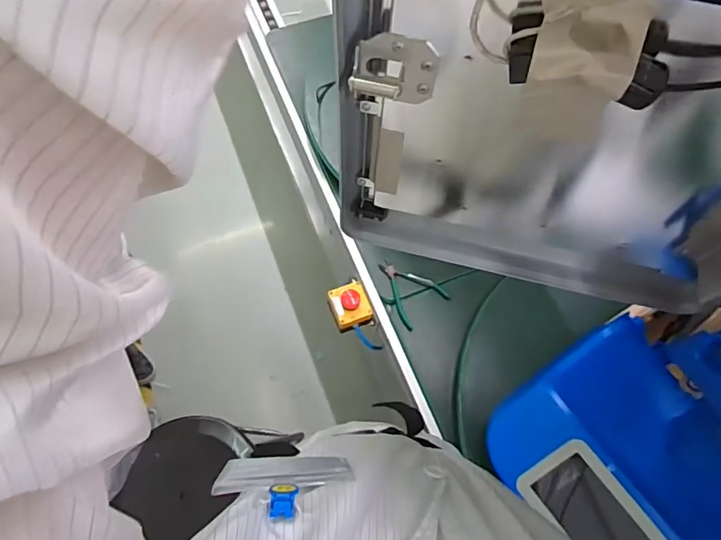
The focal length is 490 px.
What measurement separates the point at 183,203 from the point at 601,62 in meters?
1.447

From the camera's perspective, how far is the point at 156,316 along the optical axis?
18.6cm

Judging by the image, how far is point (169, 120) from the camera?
4.70 inches

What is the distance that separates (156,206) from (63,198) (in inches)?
57.47

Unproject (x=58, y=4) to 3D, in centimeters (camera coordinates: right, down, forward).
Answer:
(-5.1, -4.5, 8.3)

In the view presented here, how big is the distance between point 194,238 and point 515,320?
102.5 centimetres

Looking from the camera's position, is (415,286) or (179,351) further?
(179,351)

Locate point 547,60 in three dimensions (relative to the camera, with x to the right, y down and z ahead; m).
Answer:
(0.096, -0.107, 0.249)

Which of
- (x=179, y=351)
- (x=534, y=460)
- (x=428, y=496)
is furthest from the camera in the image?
(x=179, y=351)

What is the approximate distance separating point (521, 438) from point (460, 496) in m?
0.421

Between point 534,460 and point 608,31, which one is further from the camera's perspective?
point 534,460

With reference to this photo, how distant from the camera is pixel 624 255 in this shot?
471 millimetres

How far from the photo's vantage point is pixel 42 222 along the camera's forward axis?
0.117 metres

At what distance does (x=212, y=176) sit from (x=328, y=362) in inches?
27.47

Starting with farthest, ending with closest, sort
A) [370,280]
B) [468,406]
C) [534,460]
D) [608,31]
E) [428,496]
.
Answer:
[370,280]
[468,406]
[534,460]
[428,496]
[608,31]

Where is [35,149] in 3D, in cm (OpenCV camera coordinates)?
(-7.0, -2.6, 10.5)

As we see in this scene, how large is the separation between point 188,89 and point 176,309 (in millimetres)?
1440

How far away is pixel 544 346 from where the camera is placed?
0.941 metres

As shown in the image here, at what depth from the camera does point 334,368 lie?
1.467 m

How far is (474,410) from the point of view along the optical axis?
0.885 m

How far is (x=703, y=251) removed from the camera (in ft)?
1.278

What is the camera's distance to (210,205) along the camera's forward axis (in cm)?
155.3
